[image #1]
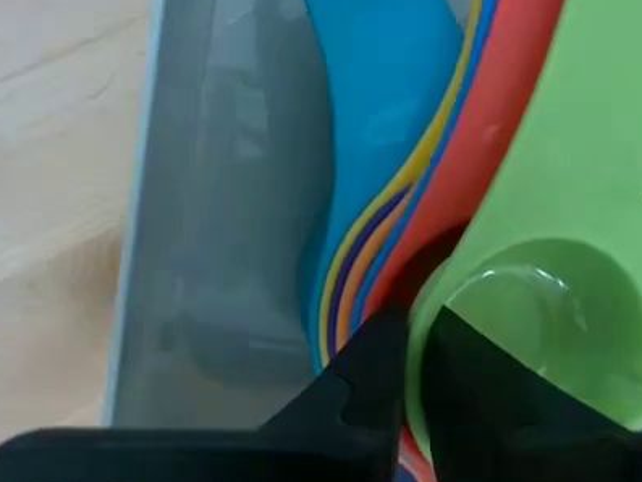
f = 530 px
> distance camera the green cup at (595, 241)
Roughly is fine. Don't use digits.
nine centimetres
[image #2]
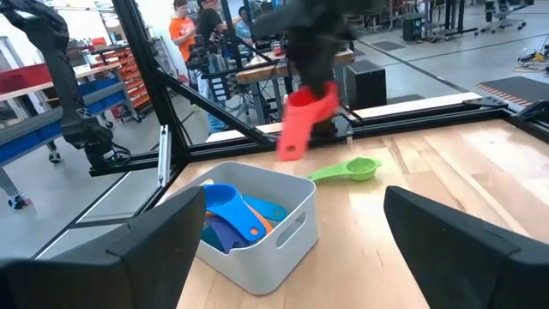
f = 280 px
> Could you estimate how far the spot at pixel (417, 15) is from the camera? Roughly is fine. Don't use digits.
five hundred thirty-four centimetres
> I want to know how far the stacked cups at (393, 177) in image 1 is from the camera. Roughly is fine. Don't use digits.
eleven centimetres
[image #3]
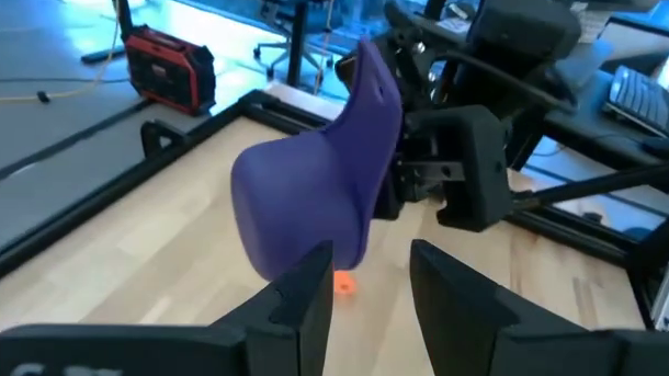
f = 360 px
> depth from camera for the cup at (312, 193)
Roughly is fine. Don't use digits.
sixteen centimetres
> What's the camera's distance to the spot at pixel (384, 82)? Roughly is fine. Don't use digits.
thirteen centimetres
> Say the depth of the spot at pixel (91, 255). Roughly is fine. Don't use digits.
forty centimetres
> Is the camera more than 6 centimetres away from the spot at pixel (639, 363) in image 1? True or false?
true
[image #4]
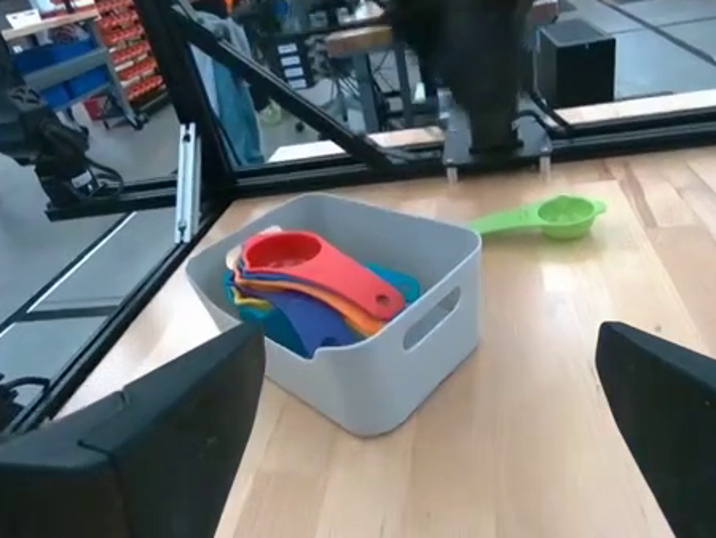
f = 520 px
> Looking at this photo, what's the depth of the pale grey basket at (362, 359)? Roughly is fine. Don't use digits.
twenty-eight centimetres
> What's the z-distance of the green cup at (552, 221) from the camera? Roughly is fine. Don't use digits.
forty-six centimetres
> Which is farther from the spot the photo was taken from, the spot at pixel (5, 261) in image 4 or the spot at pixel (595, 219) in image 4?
the spot at pixel (5, 261) in image 4
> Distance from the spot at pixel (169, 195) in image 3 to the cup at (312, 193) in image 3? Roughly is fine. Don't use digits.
forty-one centimetres
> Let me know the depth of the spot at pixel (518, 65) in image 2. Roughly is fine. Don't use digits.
three hundred twenty-eight centimetres
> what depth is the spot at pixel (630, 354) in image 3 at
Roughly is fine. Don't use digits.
three centimetres
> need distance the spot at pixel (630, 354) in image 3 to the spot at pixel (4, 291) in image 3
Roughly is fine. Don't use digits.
forty-nine centimetres
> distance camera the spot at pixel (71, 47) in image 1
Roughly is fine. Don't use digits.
fourteen centimetres
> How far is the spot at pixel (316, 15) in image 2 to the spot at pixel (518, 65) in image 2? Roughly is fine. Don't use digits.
four hundred twenty-four centimetres
